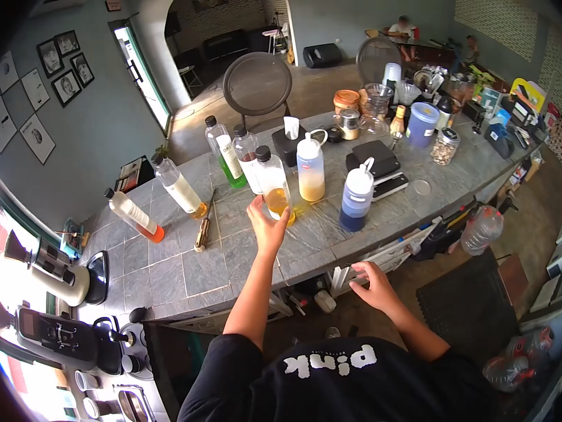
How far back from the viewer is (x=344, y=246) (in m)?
0.571

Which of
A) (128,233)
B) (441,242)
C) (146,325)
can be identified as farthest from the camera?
(441,242)

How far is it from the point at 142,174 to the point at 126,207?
1.001 m

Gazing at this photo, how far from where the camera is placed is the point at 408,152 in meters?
0.717

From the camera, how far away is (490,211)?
37.78 inches

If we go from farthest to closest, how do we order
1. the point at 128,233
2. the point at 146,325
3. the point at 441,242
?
the point at 441,242 > the point at 128,233 > the point at 146,325

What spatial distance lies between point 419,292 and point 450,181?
1001 mm

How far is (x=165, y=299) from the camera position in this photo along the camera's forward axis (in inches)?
22.16

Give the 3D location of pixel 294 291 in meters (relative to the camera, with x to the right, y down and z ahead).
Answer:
(0.081, 0.488, 1.250)

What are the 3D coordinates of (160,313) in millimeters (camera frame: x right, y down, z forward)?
(-385, 320, 544)

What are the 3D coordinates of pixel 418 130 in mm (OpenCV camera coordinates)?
(532, -318, 674)

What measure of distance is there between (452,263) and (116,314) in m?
2.069

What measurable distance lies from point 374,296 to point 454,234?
102.9 cm

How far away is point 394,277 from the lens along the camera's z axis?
1349 millimetres

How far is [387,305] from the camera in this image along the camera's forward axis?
0.366 meters

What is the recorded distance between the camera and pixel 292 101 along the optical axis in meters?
2.475

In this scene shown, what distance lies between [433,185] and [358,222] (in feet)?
1.182

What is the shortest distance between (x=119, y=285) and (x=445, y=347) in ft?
3.298

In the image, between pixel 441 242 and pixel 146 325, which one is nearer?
pixel 146 325

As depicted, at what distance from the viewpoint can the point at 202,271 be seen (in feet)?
1.958

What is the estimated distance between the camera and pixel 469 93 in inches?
29.62
